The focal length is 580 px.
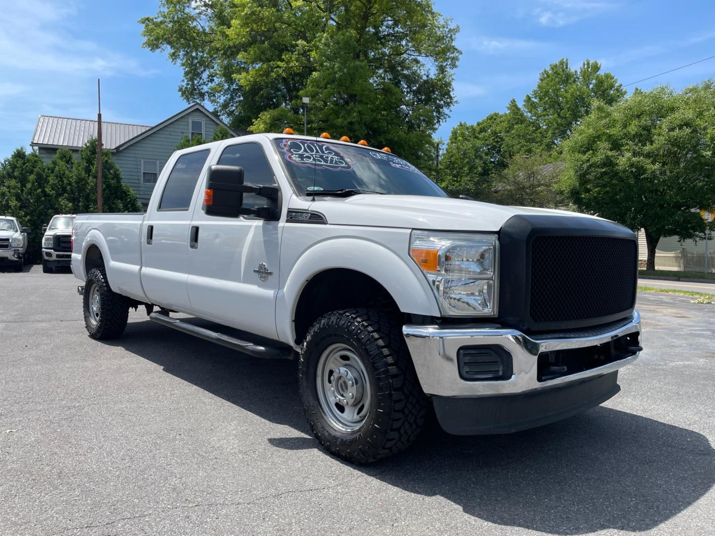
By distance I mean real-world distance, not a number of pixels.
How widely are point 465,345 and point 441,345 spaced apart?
0.40 feet

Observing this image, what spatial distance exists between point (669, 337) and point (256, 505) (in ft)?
22.6

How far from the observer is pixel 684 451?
12.1ft

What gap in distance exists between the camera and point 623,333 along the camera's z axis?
11.6 feet

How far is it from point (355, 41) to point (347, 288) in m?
25.3

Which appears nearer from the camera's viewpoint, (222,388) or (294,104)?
(222,388)

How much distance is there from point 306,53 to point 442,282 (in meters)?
26.2

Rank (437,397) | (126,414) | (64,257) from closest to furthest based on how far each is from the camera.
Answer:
(437,397), (126,414), (64,257)

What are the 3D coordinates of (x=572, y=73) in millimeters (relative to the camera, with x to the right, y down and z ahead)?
(21834, -19814, 59000)

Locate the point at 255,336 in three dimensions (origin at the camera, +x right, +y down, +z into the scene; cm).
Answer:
(-98, 66, 559)

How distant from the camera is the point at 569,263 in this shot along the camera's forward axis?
3248mm

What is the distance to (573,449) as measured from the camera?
3.69 m

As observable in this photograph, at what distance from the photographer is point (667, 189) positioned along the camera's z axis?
25.1 metres

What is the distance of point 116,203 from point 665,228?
24192mm

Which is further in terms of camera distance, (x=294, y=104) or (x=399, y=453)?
(x=294, y=104)

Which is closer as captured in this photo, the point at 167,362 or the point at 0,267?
the point at 167,362

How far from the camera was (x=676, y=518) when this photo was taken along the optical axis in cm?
279

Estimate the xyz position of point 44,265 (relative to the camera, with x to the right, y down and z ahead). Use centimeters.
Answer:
(-1009, -9, 1873)

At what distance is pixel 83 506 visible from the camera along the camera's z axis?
2812 mm

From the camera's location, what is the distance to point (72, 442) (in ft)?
11.9

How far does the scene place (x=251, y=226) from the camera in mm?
4242

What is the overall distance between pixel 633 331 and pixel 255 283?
8.36 feet

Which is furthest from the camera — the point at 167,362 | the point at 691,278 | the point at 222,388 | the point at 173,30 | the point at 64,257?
the point at 173,30
